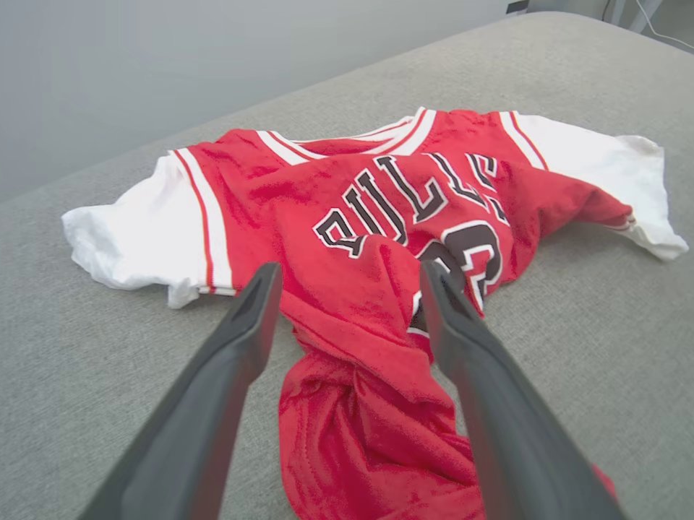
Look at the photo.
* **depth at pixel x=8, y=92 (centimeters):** 41.5
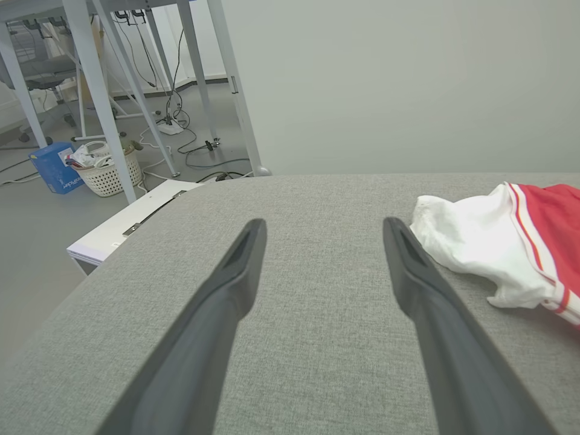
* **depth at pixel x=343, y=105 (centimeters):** 56.8
